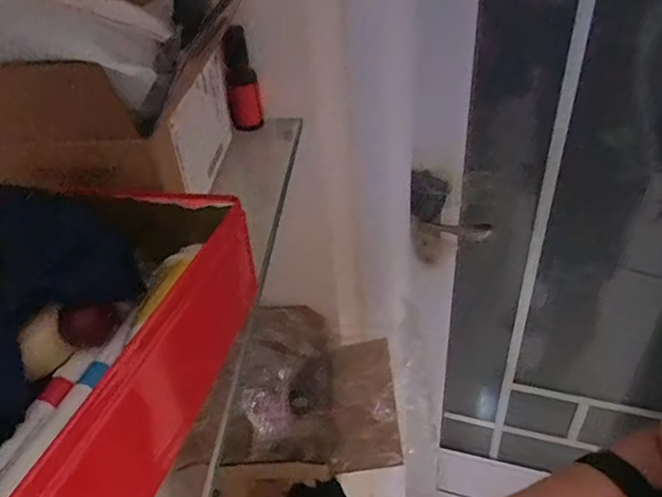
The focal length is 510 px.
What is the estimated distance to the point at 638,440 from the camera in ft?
1.262

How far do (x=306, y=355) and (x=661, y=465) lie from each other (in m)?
0.393

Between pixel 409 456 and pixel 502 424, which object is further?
pixel 502 424

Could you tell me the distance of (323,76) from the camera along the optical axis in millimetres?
492

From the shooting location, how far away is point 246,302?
0.281 m

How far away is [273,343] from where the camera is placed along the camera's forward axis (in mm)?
644

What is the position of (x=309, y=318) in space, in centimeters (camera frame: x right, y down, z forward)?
(-2.7, 8.9, 64.9)

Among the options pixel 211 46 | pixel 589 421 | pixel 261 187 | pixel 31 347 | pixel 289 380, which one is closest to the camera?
pixel 31 347

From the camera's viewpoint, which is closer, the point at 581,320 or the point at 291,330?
the point at 291,330

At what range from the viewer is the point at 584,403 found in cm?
105.7

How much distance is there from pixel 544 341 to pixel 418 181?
434mm

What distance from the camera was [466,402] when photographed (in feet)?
3.758

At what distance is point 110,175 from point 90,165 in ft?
0.037

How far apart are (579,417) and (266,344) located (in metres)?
0.780

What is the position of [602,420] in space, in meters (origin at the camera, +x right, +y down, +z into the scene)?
(0.568, 0.359, 1.066)

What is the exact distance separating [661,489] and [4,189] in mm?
449

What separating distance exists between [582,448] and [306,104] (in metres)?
1.015

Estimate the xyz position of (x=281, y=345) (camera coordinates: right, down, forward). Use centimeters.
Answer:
(-6.3, 12.3, 64.7)

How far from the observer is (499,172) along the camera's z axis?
0.787 meters

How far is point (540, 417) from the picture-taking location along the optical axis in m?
1.107

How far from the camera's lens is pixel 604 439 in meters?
1.081

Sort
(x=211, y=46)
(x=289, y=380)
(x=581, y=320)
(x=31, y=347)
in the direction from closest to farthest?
(x=31, y=347), (x=211, y=46), (x=289, y=380), (x=581, y=320)

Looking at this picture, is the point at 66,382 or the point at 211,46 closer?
the point at 66,382
